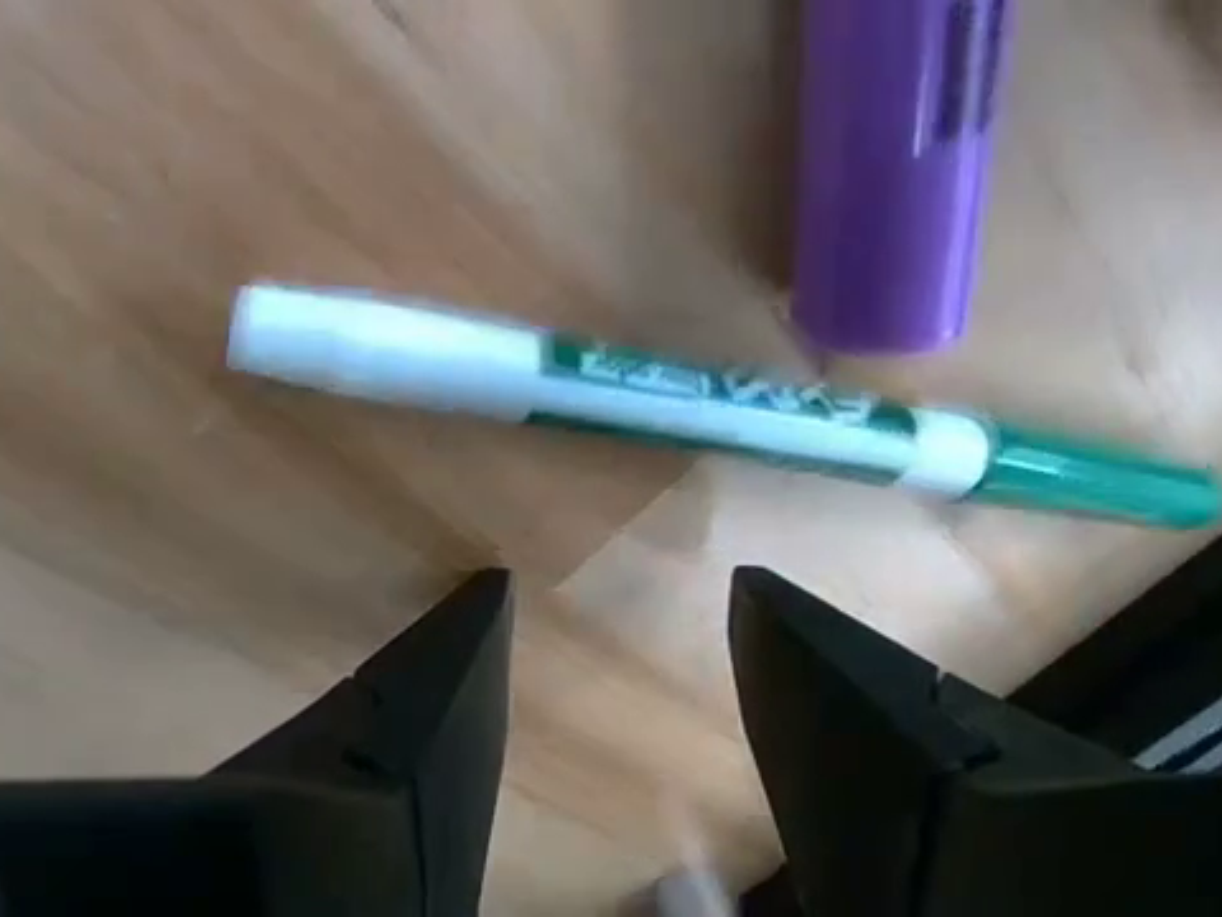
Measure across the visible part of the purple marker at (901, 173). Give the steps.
Physical size: about 1.7 cm
Edges: (804, 168), (984, 179)
Apparent size = sqrt((984 - 804)^2 + (179 - 168)^2) = 180 px
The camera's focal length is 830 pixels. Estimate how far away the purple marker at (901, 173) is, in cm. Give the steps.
Depth = focal length * physical size / apparent size = 830 * 1.7 / 180 = 7.8 cm
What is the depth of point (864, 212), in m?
0.082
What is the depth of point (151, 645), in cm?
10.4
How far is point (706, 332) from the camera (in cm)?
10.0
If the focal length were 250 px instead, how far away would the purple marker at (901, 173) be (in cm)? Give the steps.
Depth = focal length * physical size / apparent size = 250 * 1.7 / 180 = 2.4 cm
